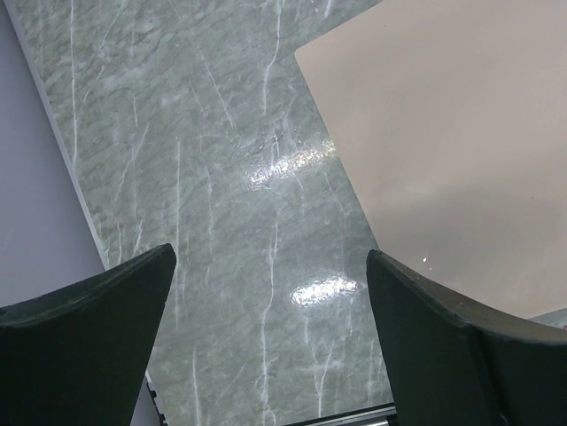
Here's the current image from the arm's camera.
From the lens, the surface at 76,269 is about 37.9 centimetres away.
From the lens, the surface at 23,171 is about 36.4 centimetres away.
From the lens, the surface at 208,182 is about 35.3 centimetres away.
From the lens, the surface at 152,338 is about 12.9 centimetres away.
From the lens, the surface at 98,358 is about 9.1 centimetres away.
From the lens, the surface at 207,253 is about 36.0 centimetres away.
